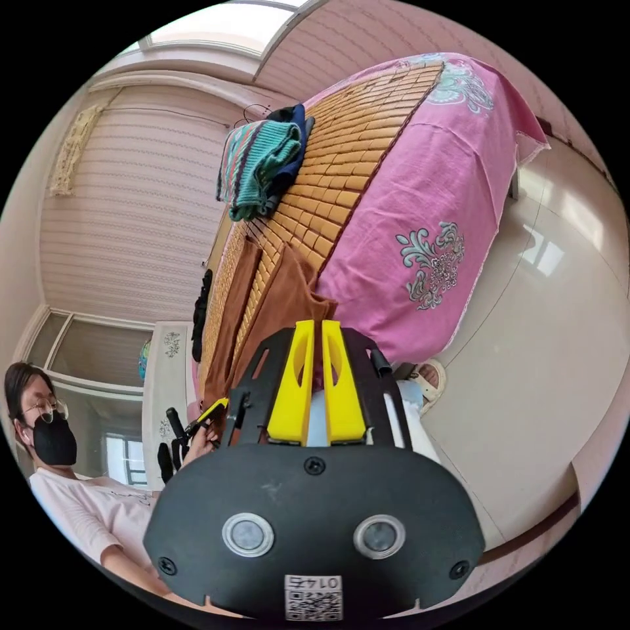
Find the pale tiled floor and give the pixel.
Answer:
(558, 327)

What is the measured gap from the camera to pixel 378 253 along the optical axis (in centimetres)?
17.7

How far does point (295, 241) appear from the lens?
0.946 ft

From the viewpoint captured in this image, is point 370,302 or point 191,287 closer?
point 370,302

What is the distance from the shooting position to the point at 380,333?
21.0cm

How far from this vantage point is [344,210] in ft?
0.66

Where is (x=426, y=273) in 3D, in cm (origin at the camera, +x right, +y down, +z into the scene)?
(12.5, -5.4, 18.1)

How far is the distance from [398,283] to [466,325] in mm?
469

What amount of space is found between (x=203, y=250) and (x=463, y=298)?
211.6 cm

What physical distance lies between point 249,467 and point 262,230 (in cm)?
49.7

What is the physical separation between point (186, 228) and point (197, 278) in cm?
57.9

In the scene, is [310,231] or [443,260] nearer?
[443,260]

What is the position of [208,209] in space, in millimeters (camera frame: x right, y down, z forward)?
(-1034, -1087, 1402)

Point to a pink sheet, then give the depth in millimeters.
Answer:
(420,217), 150 millimeters

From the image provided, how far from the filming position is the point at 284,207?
342 mm

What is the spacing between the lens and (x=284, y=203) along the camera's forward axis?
35.0 centimetres

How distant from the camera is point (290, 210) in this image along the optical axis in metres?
0.32

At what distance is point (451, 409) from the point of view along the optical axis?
44.3 cm

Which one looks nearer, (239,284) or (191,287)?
(239,284)
